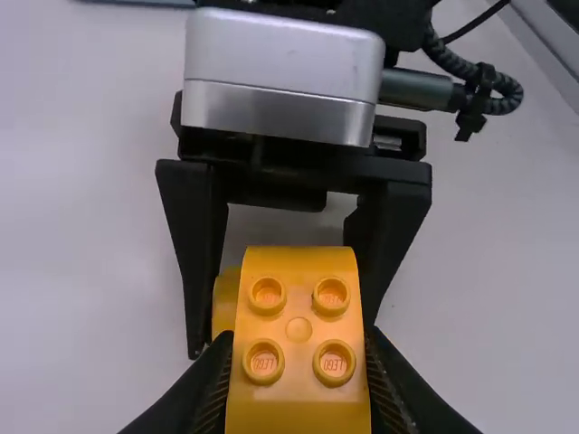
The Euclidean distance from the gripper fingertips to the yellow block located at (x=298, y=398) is 1.8 cm.
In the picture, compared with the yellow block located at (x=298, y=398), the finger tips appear higher.
